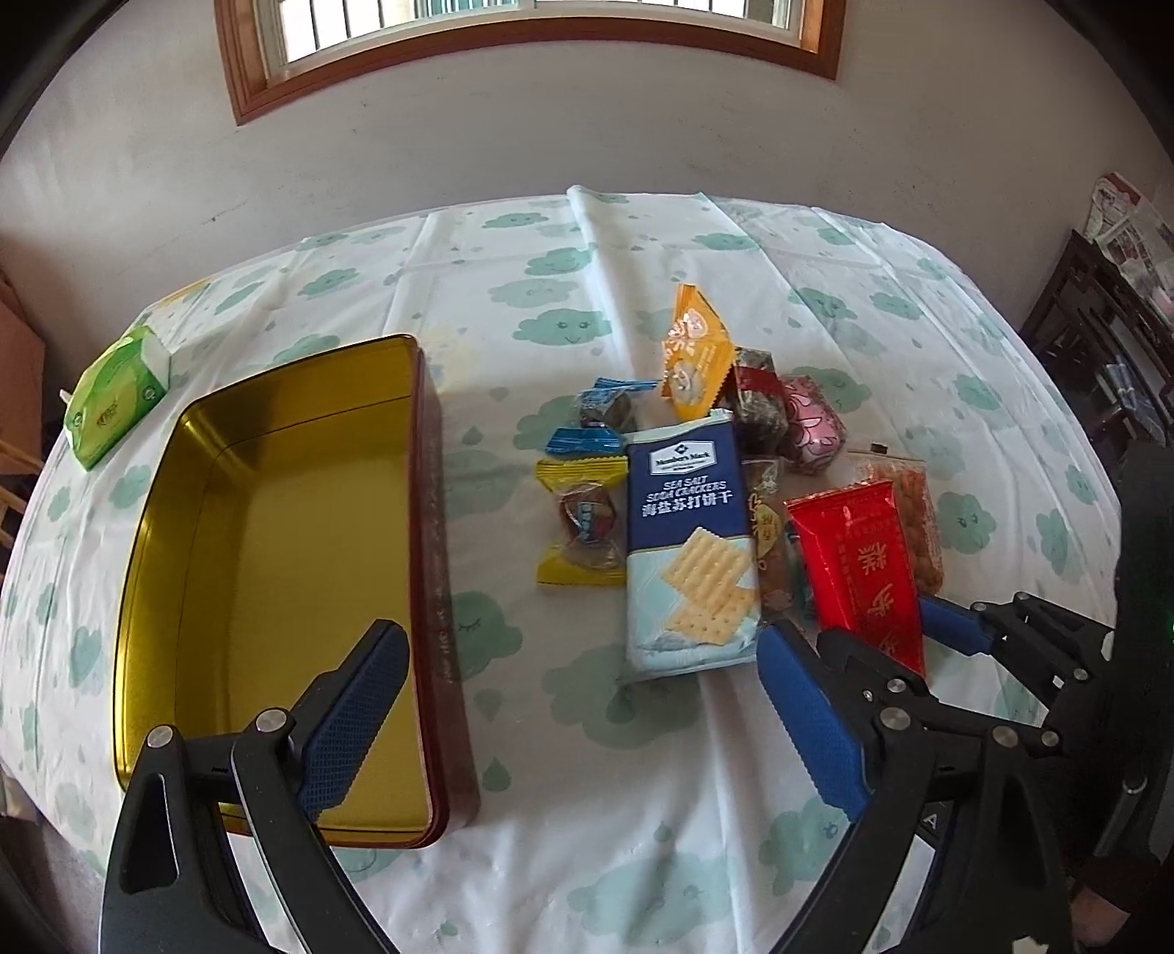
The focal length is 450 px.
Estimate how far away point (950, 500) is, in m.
0.219
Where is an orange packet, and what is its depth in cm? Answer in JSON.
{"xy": [698, 349], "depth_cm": 20.5}
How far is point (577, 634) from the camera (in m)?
0.186
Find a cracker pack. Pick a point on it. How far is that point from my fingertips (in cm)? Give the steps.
Where the fingertips would meet: at (583, 617), depth ≈ 13.1 cm
Cracker pack: at (690, 544), depth ≈ 17.7 cm
Forward = object depth − fingertip depth = 17.7 − 13.1 = 4.6 cm
Right of the fingertips ≈ 4.3 cm
Down from the fingertips ≈ -1.7 cm
Straight-line distance = √(forward² + right² + down²) = √(4.6² + 4.3² + (-1.7)²) = 6.5 cm
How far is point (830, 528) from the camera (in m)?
0.162
